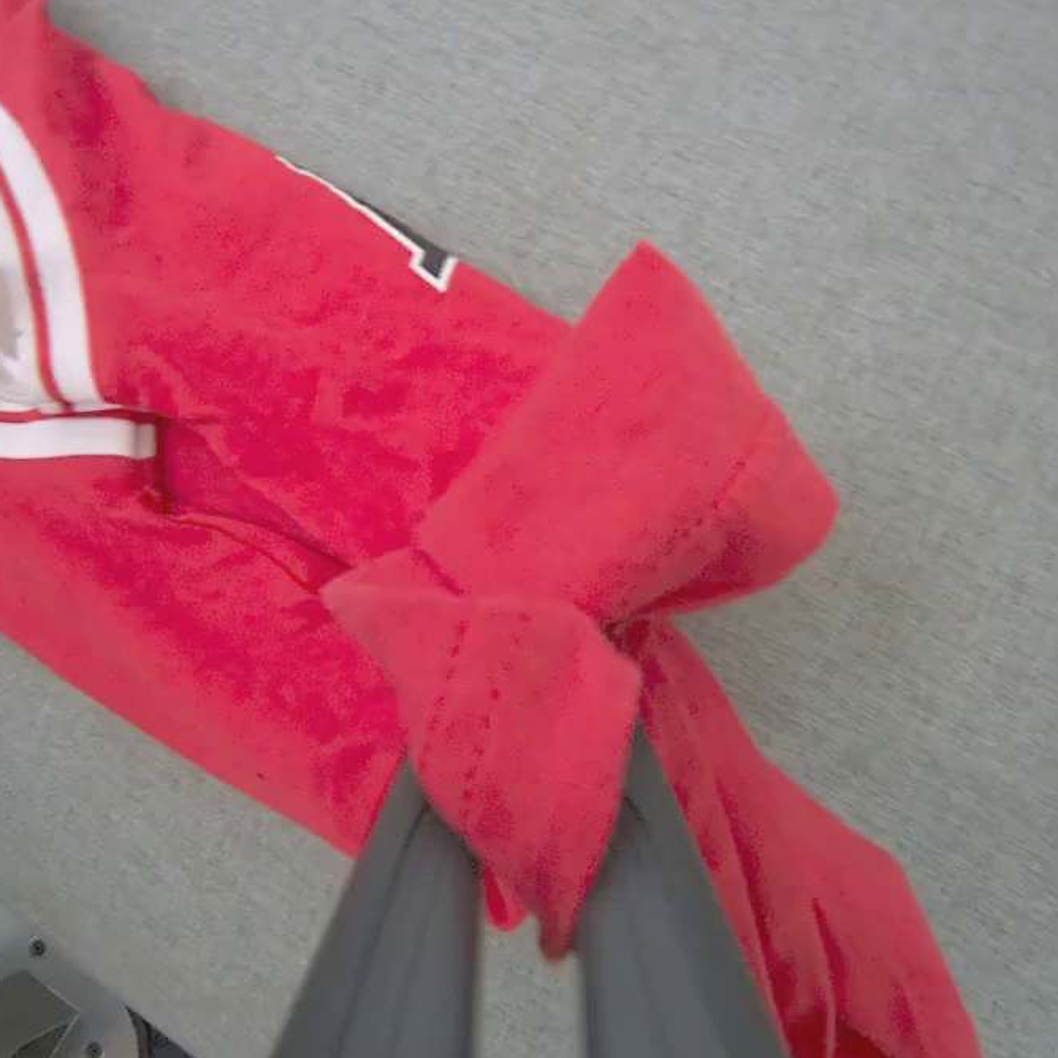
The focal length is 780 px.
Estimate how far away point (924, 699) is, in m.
0.185
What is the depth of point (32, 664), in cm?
22.5
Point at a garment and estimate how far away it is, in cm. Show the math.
Position in the image: (334, 499)
Edge pixels: (270, 805), (522, 299)
Span in pixels = sqrt((522 - 270)^2 + (805 - 299)^2) = 565 px
True span ≈ 14.6 cm
Distance from the camera = focal length * true span / span in pixels = 780 * 14.6 / 565 = 20.2 cm
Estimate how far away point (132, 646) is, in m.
0.210
